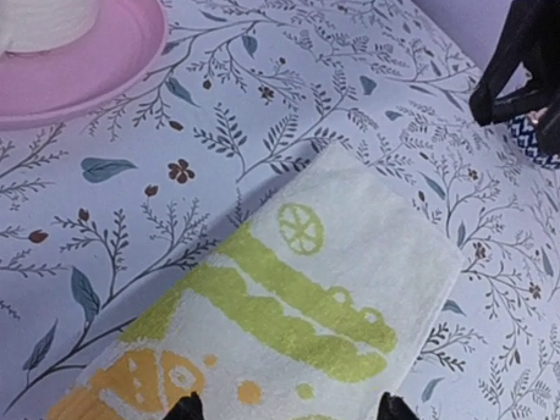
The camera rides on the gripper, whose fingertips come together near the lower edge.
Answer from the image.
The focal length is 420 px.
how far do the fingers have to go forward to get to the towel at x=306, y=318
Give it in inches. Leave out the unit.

4.1

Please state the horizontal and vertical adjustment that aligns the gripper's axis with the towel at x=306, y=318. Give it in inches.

0.3 to the right / 2.2 down

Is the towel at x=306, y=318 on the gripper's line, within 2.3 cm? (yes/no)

No

